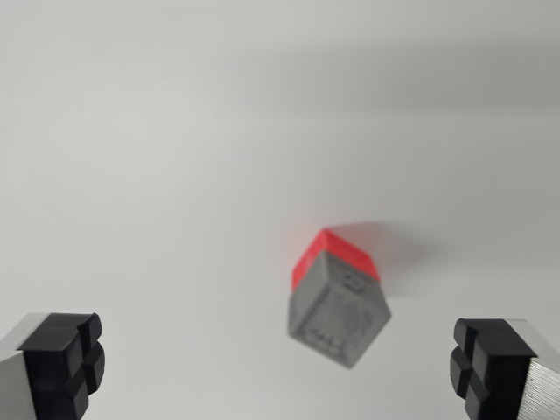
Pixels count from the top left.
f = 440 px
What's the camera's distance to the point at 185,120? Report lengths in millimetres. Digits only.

383

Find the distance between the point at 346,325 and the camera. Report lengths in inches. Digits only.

12.5

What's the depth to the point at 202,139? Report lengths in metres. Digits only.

0.387

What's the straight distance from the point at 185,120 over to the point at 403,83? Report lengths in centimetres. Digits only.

18.7

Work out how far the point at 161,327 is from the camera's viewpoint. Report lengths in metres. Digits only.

0.441

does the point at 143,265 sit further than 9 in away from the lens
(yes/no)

yes

